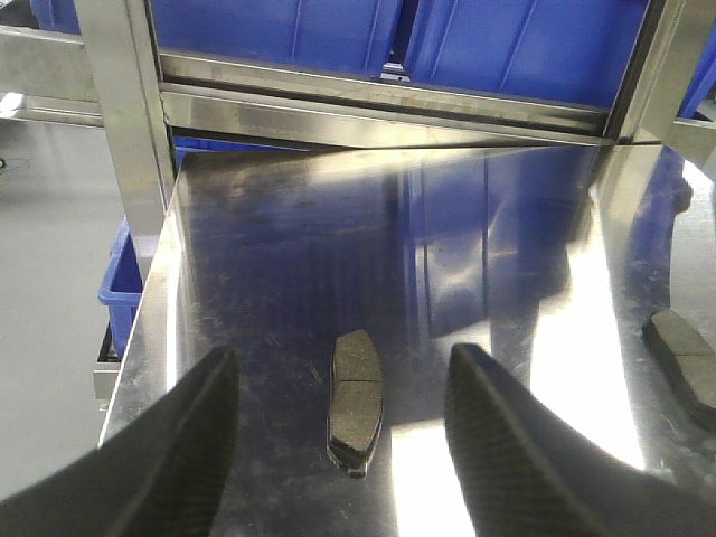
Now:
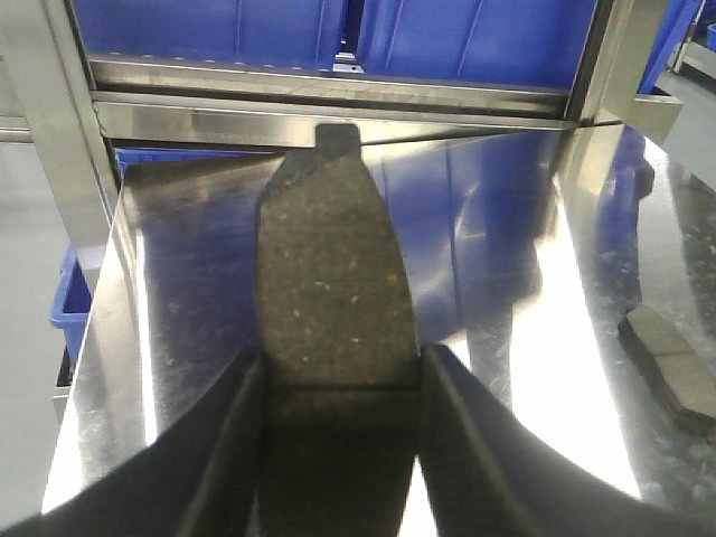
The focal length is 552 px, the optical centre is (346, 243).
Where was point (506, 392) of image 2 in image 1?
[528, 376]
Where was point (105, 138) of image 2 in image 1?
[168, 125]
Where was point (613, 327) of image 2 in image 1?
[638, 328]
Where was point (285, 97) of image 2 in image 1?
[335, 99]
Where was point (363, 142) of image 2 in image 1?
[404, 145]
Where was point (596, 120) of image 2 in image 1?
[635, 139]
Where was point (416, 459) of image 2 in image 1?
moved
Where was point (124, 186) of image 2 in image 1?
[181, 171]
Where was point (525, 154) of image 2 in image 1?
[562, 167]
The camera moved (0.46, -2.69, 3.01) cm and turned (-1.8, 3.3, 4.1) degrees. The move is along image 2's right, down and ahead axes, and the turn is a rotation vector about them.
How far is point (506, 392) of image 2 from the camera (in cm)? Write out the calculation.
Match in image 1: (528, 376)
Lens distortion: small
Corrected for the turn = (528, 376) rotated by (1.8, -3.3, -4.1) degrees = (500, 344)
Disparity in y = 344 - 392 = -48 px
Pixels from centre = 344 - 243 = 101 px
Depth = (focal length × move down - pixels from centre × move ahead) / disparity = (552 × (-2.69) - 101 × 3.01) / (-48) = (-1484.88 - 304.01) / (-48) = -1788.89 / (-48) = 37.3 cm
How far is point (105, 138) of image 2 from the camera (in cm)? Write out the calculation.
Match in image 1: (168, 125)
Lens distortion: small
Corrected for the turn = (168, 125) rotated by (1.8, -3.3, -4.1) degrees = (122, 119)
Disparity in y = 119 - 138 = -19 px
Pixels from centre = 119 - 243 = -124 px
Depth = (focal length × move down - pixels from centre × move ahead) / disparity = (552 × (-2.69) - (-124) × 3.01) / (-19) = (-1484.88 - (-373.24)) / (-19) = -1111.64 / (-19) = 58.5 cm
